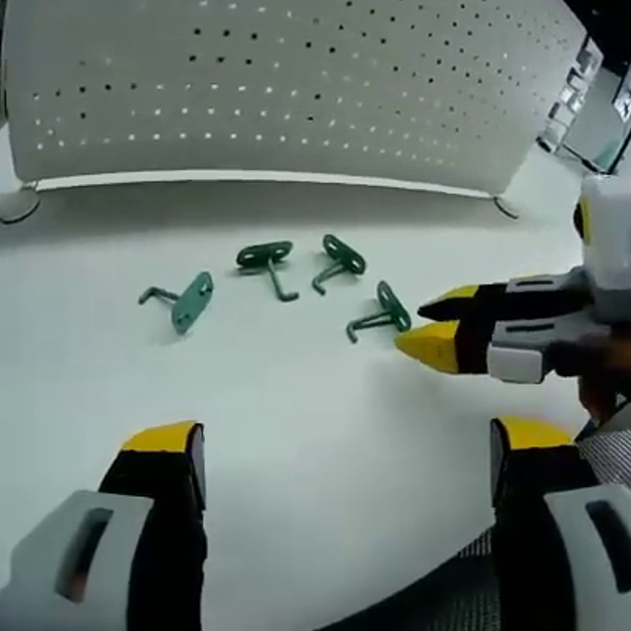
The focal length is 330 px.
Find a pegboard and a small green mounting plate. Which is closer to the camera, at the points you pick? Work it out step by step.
Pegboard: pixel (313, 28), depth ≈ 24.5 cm
Small green mounting plate: pixel (336, 250), depth ≈ 27.2 cm
Comparison: 24.5 < 27.2
Closer: pegboard
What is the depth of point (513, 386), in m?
0.24
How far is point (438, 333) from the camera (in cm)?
18.5
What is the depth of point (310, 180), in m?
0.37
